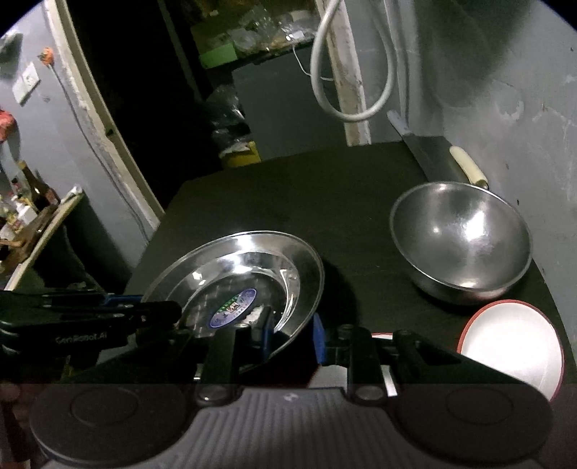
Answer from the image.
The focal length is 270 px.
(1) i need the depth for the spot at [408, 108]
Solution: 48.3 cm
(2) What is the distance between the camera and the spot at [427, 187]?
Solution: 21.1 cm
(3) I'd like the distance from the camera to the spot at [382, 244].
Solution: 24.4 cm
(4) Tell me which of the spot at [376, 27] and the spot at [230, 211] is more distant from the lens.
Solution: The spot at [376, 27]
